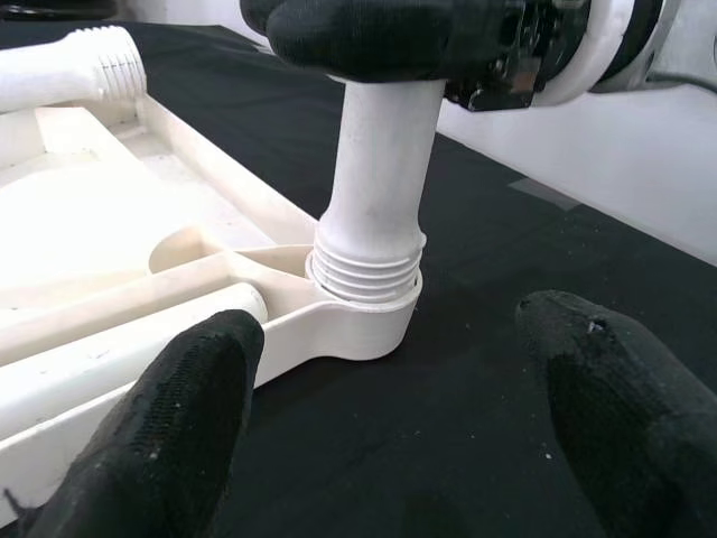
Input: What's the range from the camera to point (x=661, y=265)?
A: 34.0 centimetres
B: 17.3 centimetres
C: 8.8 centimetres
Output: A: 34.0 centimetres
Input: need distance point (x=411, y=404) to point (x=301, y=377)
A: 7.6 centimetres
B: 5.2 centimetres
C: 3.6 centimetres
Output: B: 5.2 centimetres
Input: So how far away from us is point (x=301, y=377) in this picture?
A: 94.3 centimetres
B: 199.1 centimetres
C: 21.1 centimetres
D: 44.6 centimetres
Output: C: 21.1 centimetres
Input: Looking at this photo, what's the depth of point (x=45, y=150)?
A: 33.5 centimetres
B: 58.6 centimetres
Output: A: 33.5 centimetres
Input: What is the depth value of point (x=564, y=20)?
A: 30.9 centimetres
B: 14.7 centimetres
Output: B: 14.7 centimetres
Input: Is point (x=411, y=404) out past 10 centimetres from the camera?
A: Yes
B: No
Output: A: Yes
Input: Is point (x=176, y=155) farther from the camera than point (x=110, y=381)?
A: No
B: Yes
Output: B: Yes
